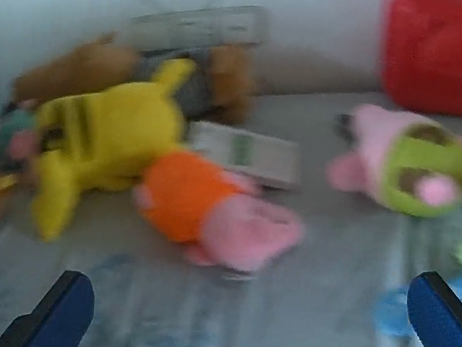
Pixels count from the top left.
Query: Edge to edge, how wide is the orange plush? Tell me briefly.
Result: Maybe 4.2 in.
